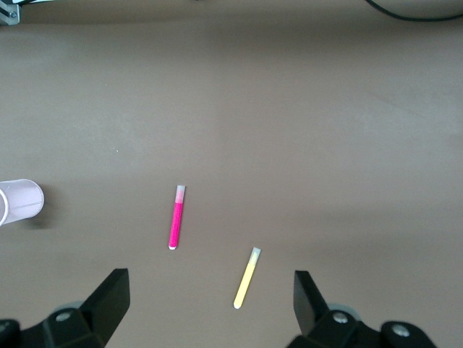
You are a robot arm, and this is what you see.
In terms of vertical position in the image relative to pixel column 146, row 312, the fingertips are further up.
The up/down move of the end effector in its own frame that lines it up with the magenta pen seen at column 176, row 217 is 3 in down.
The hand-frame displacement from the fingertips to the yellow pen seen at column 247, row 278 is 2 in right, 8 in down and 16 in forward.
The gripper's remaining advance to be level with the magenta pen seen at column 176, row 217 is 16 in.
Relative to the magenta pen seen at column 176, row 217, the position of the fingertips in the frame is lower.
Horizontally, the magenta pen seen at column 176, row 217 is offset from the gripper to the left.
